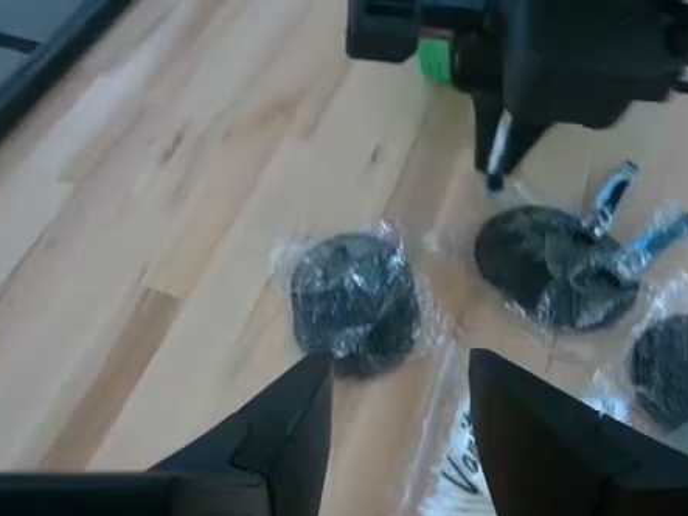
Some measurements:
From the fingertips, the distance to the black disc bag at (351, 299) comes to 0.19 m.
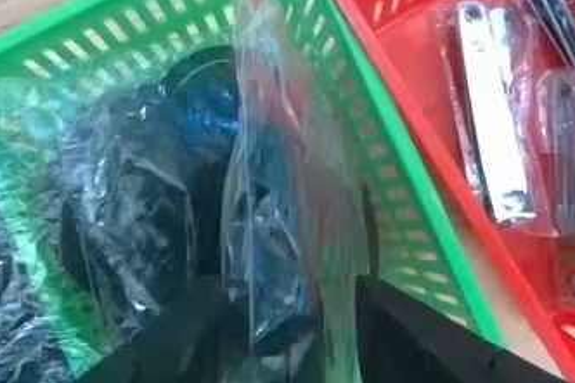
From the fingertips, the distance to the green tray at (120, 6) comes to 0.10 m.
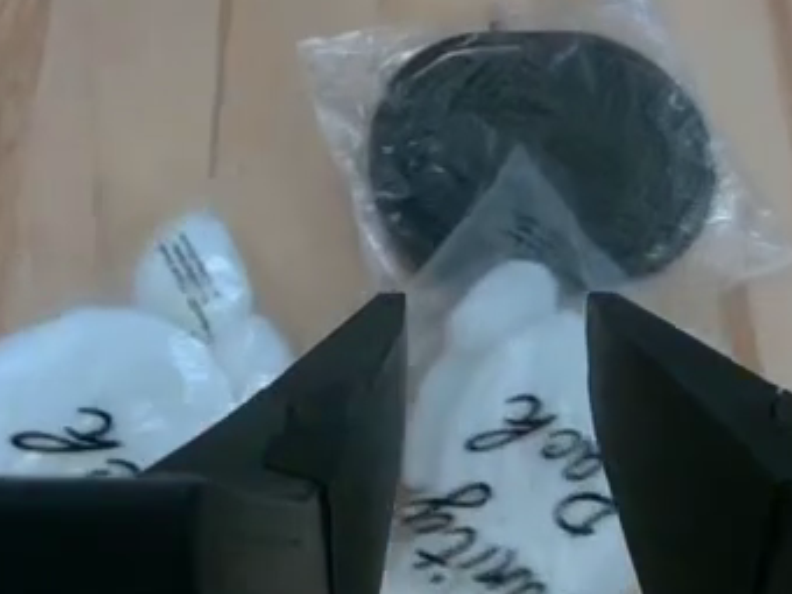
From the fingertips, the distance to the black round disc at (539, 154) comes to 0.09 m.
